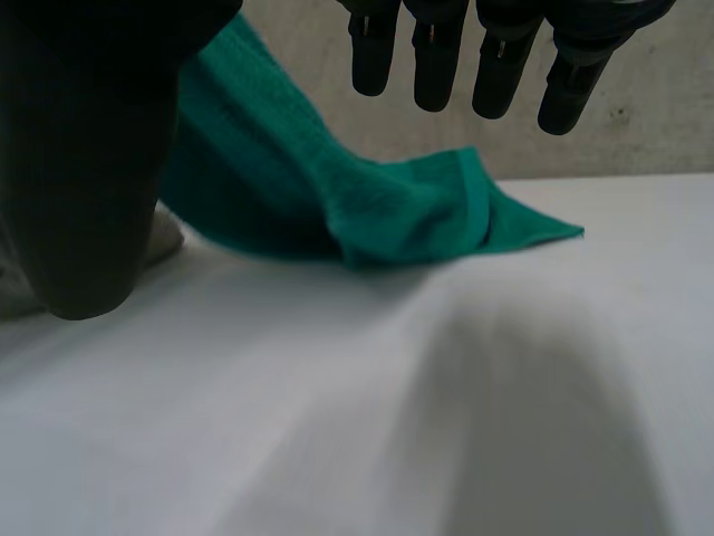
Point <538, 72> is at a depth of fifty-four centimetres.
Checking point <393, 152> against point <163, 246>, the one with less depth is point <163, 246>.
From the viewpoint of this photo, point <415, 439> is eighteen centimetres away.
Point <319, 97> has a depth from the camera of sixty-seven centimetres.
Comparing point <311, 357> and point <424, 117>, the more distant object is point <424, 117>.
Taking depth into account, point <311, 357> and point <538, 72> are forty-eight centimetres apart.
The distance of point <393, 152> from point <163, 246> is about thirty-six centimetres.
